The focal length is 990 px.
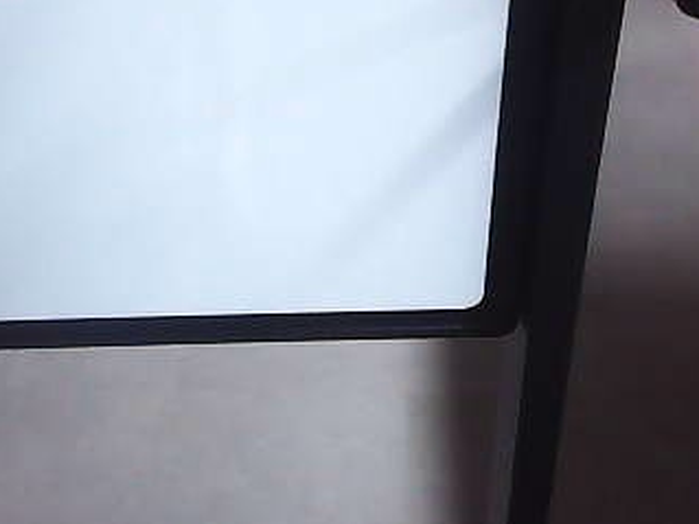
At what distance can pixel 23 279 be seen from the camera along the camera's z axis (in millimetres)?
438

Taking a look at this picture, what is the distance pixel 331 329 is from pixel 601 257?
4.068 feet

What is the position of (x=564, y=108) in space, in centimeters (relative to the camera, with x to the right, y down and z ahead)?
(8.1, -5.8, 37.9)

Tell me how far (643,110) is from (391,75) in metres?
1.734

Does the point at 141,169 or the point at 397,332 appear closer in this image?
the point at 141,169

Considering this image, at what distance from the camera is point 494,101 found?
0.396m

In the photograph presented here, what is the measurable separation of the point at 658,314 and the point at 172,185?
1.240 metres

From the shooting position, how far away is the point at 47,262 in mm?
433

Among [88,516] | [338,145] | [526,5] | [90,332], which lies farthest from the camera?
[88,516]

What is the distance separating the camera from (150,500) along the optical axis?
4.152ft

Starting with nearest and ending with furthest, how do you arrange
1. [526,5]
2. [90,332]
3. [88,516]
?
[526,5] → [90,332] → [88,516]

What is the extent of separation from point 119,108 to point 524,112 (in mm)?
160

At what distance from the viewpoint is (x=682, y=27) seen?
231.5 cm

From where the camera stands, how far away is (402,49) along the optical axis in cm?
37.9

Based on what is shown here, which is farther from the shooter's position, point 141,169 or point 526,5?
point 141,169

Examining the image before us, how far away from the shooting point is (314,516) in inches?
49.19

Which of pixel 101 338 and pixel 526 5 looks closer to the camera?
pixel 526 5

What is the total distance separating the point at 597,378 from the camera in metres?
1.425

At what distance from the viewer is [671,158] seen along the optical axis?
1.866 m

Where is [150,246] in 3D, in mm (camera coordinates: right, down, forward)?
(-87, -6, 431)

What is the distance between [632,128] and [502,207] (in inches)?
63.83

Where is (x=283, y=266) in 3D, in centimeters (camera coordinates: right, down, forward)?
(-2.9, 0.2, 44.2)

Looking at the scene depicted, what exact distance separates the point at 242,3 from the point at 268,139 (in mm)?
60
